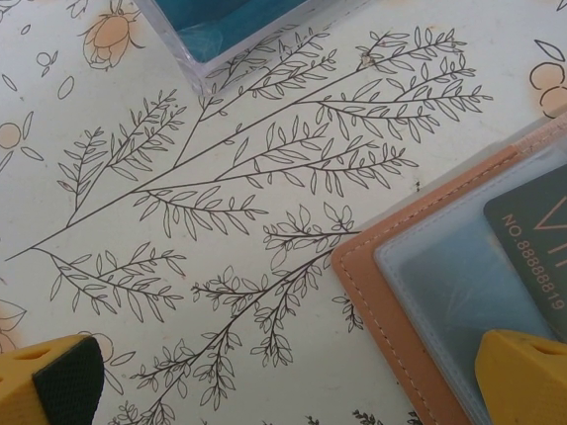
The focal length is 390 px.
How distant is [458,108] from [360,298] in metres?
0.061

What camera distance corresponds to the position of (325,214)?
11.3 centimetres

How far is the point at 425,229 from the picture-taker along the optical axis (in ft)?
0.336

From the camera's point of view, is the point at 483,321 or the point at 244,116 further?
the point at 244,116

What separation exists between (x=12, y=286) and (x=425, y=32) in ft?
0.497

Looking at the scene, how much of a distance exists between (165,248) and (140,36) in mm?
70

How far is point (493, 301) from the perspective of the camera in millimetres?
96

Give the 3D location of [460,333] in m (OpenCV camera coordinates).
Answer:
(0.044, 0.030, 0.097)

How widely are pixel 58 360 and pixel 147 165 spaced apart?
0.062 meters

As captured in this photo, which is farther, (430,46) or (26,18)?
(26,18)

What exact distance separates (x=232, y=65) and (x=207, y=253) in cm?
5.8

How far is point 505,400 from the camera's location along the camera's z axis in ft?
0.276

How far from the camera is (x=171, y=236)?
119 mm

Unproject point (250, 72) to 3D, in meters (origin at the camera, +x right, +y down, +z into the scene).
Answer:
(-0.010, -0.043, 0.119)

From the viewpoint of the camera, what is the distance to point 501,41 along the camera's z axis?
0.360 ft

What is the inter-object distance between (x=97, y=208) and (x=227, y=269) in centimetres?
4.7

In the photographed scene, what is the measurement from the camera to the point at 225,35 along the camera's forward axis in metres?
0.108

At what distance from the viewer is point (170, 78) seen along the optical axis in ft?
0.404

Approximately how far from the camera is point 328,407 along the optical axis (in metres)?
0.108

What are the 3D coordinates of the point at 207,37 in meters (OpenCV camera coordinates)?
(-0.021, -0.049, 0.107)
